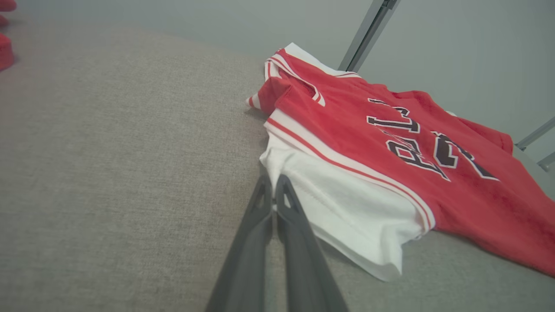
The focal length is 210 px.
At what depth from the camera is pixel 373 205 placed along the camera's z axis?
152 millimetres

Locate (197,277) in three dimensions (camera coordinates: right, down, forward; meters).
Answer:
(-0.041, 0.059, 0.110)

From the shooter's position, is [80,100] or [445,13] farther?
[445,13]

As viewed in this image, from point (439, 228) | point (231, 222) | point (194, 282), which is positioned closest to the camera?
point (194, 282)

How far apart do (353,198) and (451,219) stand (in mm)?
106

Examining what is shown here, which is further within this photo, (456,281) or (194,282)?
(456,281)

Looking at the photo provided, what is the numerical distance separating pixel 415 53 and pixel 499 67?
316 millimetres

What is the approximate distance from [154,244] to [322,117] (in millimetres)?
164

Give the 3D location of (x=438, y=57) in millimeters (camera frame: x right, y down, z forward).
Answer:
(496, -330, 631)

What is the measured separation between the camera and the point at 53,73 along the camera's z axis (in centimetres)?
16.9

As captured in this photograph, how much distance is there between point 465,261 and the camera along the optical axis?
0.173 metres

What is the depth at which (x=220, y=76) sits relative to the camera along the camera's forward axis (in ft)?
0.792

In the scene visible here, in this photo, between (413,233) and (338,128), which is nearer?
(413,233)

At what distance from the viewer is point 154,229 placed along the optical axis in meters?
0.116

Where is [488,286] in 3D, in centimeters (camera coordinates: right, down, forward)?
(17.6, 10.2, 16.6)

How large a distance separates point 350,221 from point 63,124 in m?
0.209

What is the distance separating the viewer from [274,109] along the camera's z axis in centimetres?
19.2

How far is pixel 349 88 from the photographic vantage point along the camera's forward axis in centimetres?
30.5

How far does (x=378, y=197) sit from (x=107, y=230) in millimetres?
170

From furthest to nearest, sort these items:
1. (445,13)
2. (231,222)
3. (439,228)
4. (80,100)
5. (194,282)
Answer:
(445,13) → (439,228) → (80,100) → (231,222) → (194,282)

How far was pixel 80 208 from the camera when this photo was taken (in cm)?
11.1

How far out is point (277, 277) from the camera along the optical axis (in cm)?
12.1

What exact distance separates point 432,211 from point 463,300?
6.8 centimetres
